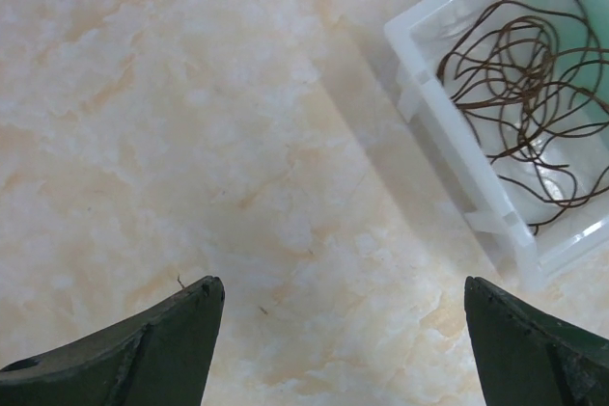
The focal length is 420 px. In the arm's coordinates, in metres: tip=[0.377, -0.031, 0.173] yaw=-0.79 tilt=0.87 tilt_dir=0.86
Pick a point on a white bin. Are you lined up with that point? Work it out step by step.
White bin: pixel (424, 31)
Spot straight below the gripper: (363, 258)
Error right in the picture ≈ 0.037 m
Error up in the picture ≈ 0.128 m
Picture right, in the arm's axes = (cos(yaw), sin(yaw)) = (cos(-0.79), sin(-0.79)) = (0.704, -0.710)
Picture up, in the arm's axes = (-sin(yaw), cos(yaw)) = (0.710, 0.704)
Move = error right × picture right + error up × picture up = 0.037 × (0.704, -0.710) + 0.128 × (0.710, 0.704) = (0.117, 0.064) m
Goal = tip + move = (0.377, -0.031) + (0.117, 0.064) = (0.494, 0.033) m
Distance to move = √(0.117² + 0.064²) = 0.133 m
Lined up (within 0.02 m)? 0.133 ≥ 0.02, so no
